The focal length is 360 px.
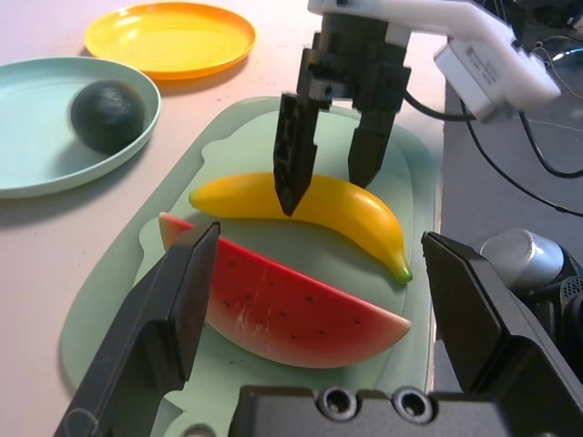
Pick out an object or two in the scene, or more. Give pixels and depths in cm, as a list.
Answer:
- watermelon (291, 305): 17.3 cm

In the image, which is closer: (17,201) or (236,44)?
(17,201)

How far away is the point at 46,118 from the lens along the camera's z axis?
13.23 inches

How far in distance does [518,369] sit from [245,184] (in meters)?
0.205

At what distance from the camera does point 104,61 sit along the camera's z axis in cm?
36.9

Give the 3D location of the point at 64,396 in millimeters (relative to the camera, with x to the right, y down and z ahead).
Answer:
(-122, 95, 192)

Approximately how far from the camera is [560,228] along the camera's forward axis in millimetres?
1202

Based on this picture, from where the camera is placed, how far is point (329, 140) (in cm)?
35.1

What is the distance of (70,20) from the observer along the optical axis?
477 mm

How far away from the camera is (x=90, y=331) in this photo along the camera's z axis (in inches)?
8.45

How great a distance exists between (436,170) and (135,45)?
0.385m

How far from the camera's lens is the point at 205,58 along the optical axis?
432 mm

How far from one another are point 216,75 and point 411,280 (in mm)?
322

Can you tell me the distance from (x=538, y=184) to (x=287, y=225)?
4.669ft

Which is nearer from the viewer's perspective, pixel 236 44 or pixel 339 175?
pixel 339 175

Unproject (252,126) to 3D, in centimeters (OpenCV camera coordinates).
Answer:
(-3.8, -9.3, 35.5)

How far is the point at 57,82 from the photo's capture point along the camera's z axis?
0.365 metres

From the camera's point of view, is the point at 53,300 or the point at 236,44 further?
the point at 236,44
